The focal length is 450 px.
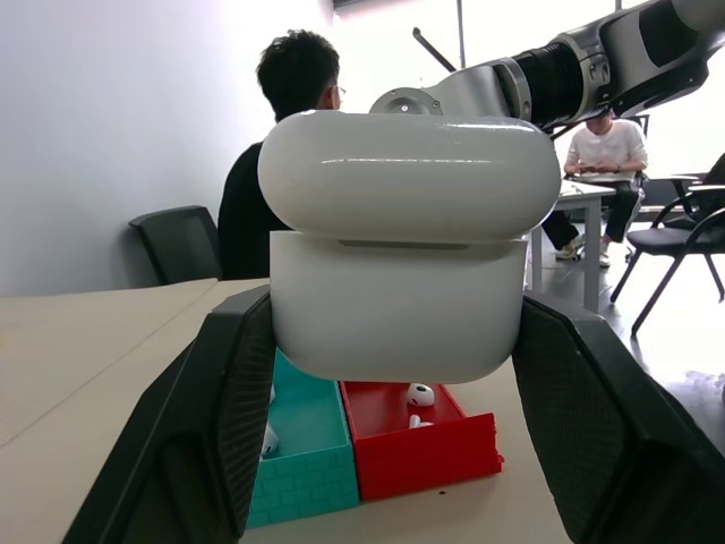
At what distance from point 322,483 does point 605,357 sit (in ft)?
0.62

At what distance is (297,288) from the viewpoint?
8.7cm

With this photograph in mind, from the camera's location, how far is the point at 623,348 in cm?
6.8

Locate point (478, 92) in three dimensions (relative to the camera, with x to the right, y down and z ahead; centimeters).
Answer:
(7.9, -12.3, 29.9)

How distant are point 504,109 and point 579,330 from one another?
268 millimetres

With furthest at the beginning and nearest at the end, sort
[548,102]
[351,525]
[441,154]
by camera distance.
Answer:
[548,102] → [351,525] → [441,154]

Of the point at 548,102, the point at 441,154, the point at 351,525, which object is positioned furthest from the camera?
the point at 548,102

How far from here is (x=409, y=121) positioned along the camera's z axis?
77mm

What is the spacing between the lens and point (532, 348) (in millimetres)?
86

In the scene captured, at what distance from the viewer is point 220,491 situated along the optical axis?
64 millimetres

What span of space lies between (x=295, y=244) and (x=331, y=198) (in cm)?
1.4

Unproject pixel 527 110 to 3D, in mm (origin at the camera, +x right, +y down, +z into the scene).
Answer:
(113, -112, 300)

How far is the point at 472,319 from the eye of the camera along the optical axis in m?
0.08

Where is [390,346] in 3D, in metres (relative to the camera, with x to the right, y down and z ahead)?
(0.006, 0.014, 0.087)

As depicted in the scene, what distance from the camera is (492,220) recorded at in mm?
76

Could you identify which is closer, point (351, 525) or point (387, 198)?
point (387, 198)

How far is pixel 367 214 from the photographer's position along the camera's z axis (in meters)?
0.08

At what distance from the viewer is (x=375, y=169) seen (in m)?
0.07

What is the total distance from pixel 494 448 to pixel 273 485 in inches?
4.60

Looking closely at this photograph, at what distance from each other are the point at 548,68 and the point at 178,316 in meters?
0.53

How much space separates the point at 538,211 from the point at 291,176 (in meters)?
0.04

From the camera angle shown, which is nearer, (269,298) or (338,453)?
(269,298)
